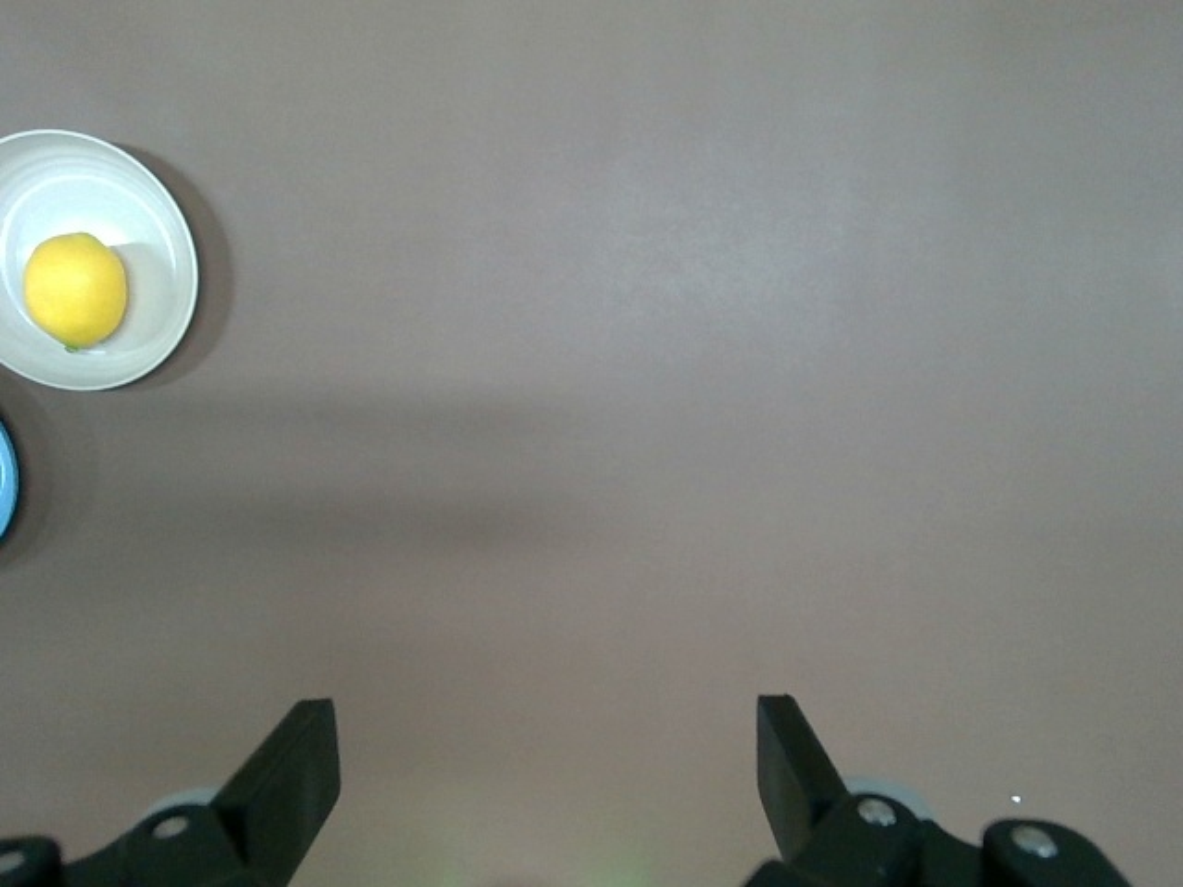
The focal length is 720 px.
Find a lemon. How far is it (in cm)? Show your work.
Location: (76, 291)
Endpoints: (46, 330), (106, 248)
Apparent size = √((106 − 46)² + (330 − 248)²) = 102 px
Real size ≈ 7.4 cm
Distance from the camera = focal length × real size / apparent size = 720 × 7.4 / 102 = 52.2 cm
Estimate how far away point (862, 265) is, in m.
0.585
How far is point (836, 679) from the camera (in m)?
0.647
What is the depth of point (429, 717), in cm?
64.5
